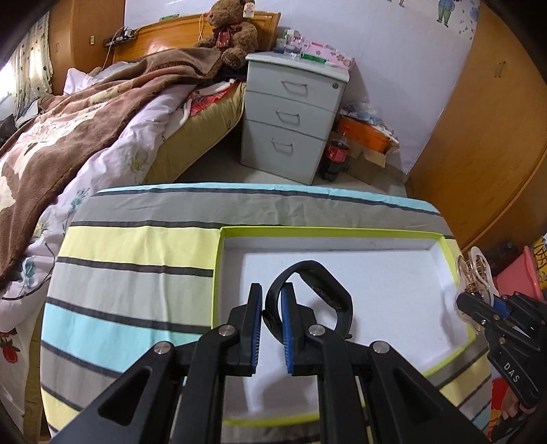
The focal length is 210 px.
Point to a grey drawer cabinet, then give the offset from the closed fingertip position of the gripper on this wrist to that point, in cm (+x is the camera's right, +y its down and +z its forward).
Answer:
(291, 116), offset (8.6, -52.5, 63.8)

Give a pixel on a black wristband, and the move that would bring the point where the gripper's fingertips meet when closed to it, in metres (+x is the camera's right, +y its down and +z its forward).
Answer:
(318, 290), offset (0.033, 0.003, 0.005)

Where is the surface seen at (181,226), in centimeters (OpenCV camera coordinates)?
(-9.1, -0.8, 20.2)

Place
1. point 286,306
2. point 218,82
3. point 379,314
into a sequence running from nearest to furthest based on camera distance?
1. point 286,306
2. point 379,314
3. point 218,82

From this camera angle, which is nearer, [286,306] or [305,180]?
[286,306]

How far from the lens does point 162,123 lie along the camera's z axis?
1.533 ft

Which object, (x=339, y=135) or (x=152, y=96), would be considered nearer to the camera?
(x=152, y=96)

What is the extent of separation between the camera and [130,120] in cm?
41.0

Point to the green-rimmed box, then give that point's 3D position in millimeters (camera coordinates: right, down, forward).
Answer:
[219,273], at (-40, 30, 158)

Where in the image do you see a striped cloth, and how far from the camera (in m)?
(130, 273), 0.165 m

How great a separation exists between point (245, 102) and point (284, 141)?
0.829ft

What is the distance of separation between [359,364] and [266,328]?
107mm

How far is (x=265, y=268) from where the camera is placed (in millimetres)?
188

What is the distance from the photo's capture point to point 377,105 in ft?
3.080

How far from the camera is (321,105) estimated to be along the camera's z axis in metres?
0.690

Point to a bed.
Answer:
[85,120]

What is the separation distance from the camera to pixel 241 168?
103.4cm

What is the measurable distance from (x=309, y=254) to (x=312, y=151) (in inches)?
31.09

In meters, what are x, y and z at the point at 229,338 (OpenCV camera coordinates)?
(-0.016, 0.039, 0.072)

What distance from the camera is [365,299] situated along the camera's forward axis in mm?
184

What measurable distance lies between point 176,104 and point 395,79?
1124 millimetres

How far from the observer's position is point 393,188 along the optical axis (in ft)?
3.839
